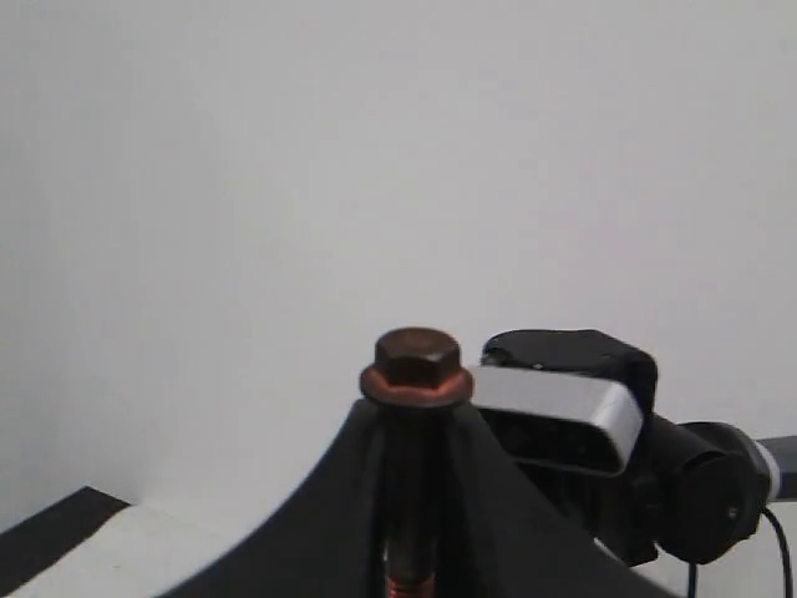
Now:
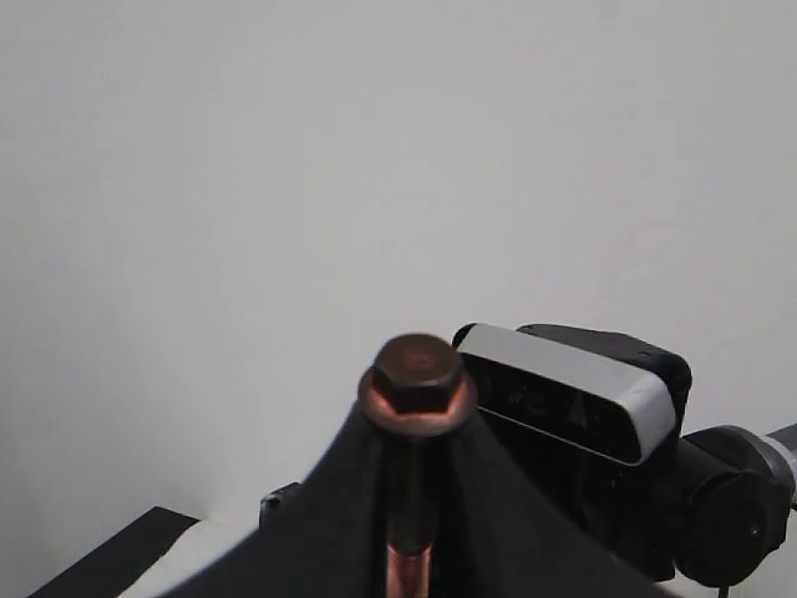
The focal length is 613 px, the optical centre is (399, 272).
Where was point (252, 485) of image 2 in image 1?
[191, 473]
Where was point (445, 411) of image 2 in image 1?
moved
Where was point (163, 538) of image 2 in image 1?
[90, 520]
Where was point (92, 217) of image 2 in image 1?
[53, 176]
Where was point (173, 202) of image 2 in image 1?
[142, 170]
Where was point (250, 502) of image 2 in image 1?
[188, 491]
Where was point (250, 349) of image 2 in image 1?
[206, 332]
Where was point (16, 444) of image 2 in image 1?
out of view
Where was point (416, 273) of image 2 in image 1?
[387, 271]
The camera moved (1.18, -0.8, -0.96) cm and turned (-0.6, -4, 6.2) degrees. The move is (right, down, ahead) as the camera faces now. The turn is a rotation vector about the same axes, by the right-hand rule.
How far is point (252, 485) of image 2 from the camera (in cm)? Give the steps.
In image 1: (191, 473)
Lens distortion: small
With the camera's turn undone = (191, 473) rotated by (0.6, 4, -6.2) degrees = (260, 481)
Disparity in x = 260 − 252 = 8 px, too small to triangulate
Depth ≈ 66.6 cm
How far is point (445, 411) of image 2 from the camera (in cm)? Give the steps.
In image 1: it moved, so can't triangulate
Depth ≈ 9.9 cm
